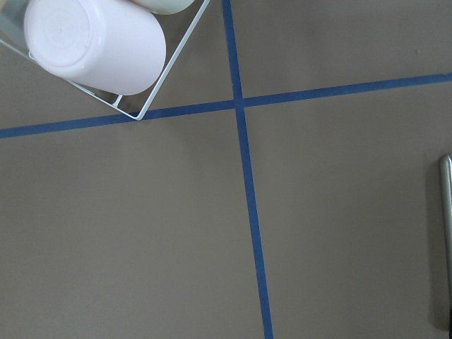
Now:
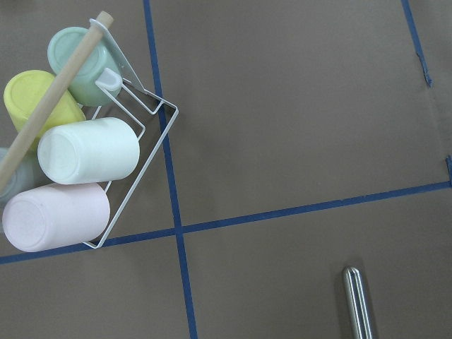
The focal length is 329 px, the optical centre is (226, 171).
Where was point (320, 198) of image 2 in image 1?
[419, 71]
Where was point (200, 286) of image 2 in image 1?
[264, 172]
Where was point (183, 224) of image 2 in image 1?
[244, 96]
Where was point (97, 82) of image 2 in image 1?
out of view
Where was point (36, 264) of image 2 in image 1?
[60, 138]
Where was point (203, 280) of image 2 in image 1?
[268, 165]
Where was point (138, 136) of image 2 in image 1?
out of view
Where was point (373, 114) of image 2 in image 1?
out of view
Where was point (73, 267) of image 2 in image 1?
[107, 143]
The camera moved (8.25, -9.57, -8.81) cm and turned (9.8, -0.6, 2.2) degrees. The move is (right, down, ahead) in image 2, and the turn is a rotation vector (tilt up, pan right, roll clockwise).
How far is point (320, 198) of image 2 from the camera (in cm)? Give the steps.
In image 1: (419, 71)
Lens distortion: small
Without the rotation = (419, 71) rotated by (-9.8, 0.6, -2.2) degrees = (413, 123)
Disparity in x = 413 - 320 = 93 px
Pixels from centre = 413 - 226 = 187 px
Depth = (focal length * move right - pixels from centre * move ahead) / disparity = (329 * 8.25 - 187 * (-8.81)) / 93 = (2714.25 - (-1647.47)) / 93 = 4361.72 / 93 = 46.9 cm
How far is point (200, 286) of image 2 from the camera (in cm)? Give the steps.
In image 1: (264, 172)
Lens distortion: small
Without the rotation = (264, 172) rotated by (-9.8, 0.6, -2.2) degrees = (269, 227)
Disparity in x = 269 - 200 = 69 px
Pixels from centre = 269 - 226 = 43 px
Depth = (focal length * move right - pixels from centre * move ahead) / disparity = (329 * 8.25 - 43 * (-8.81)) / 69 = (2714.25 - (-378.83)) / 69 = 3093.08 / 69 = 44.8 cm
